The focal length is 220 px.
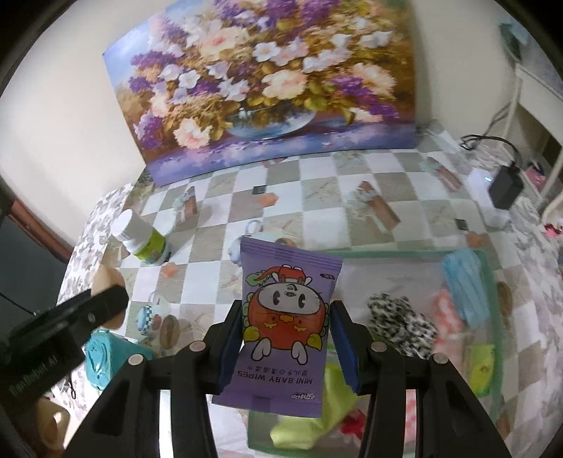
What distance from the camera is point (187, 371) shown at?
0.063 metres

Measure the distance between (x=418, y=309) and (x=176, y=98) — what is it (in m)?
0.524

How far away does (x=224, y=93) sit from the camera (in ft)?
1.006

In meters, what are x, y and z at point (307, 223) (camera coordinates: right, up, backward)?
(0.032, 0.035, -0.309)

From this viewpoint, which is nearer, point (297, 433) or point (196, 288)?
point (297, 433)

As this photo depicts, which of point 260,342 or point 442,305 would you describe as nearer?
point 260,342

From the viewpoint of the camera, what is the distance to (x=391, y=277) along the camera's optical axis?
24.1 centimetres

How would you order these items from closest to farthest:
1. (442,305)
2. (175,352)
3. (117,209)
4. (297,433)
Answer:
1. (297,433)
2. (442,305)
3. (175,352)
4. (117,209)

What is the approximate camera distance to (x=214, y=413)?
0.661 feet

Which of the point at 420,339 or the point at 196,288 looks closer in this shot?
the point at 420,339

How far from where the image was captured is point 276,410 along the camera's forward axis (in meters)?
0.099

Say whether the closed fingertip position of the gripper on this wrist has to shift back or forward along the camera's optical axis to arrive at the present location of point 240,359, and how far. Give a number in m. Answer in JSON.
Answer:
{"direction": "back", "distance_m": 0.027}

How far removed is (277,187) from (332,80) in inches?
8.69

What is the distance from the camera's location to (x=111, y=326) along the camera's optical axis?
0.336ft

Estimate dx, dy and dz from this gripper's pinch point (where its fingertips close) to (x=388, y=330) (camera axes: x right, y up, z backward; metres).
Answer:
(0.102, -0.046, -0.059)

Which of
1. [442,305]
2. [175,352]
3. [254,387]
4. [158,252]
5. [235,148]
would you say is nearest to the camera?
[254,387]

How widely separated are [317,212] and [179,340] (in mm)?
275

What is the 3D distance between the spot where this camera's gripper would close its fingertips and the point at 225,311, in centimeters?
16.9

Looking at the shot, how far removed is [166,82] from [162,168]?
0.205m

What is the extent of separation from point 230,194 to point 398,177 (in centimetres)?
29.8

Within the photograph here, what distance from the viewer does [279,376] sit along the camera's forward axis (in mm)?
104

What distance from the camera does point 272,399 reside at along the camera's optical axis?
10.2 centimetres

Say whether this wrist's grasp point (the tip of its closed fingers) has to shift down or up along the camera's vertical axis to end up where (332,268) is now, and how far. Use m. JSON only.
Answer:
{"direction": "up", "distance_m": 0.025}

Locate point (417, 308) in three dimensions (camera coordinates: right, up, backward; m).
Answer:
(0.158, -0.072, -0.215)

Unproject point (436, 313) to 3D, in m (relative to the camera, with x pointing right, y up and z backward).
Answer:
(0.166, -0.071, -0.186)

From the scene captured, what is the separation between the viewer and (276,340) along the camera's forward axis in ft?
0.348

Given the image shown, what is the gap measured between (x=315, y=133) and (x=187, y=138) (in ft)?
0.845
